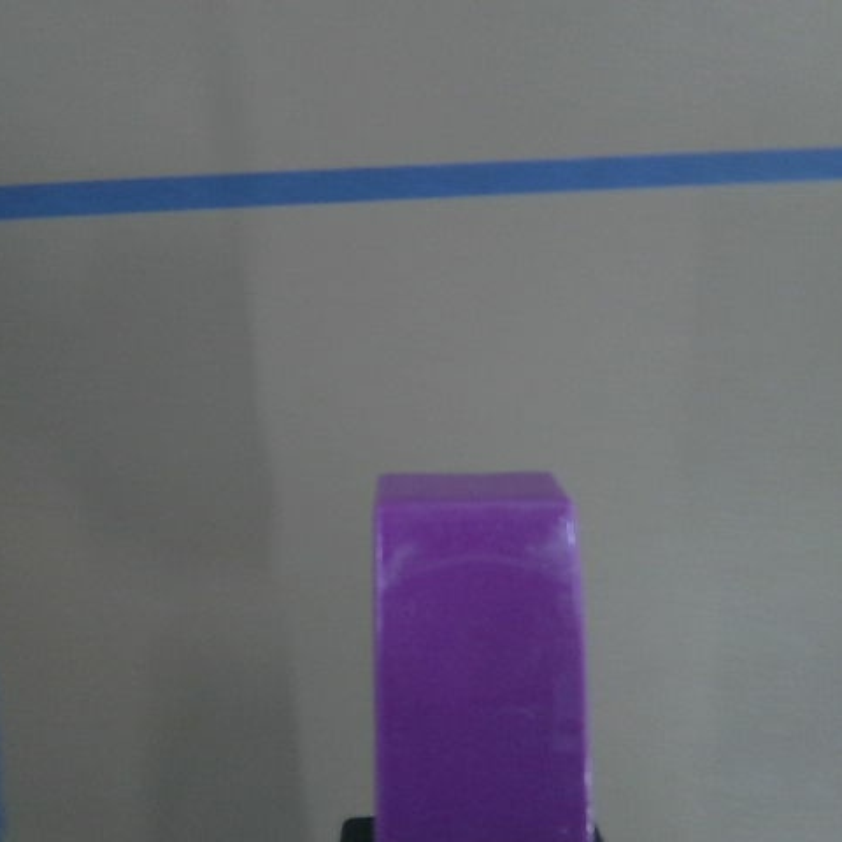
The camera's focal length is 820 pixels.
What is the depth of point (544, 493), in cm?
13.8
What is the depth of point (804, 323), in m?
0.26
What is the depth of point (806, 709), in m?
0.28
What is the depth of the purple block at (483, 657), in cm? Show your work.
Actual size ~ 3.1 cm
Endpoints: (376, 657), (583, 657)
Size in pixels = 583 - 376 = 207 px
Distance = focal length * actual size / size in pixels = 820 * 3.1 / 207 = 12.3 cm
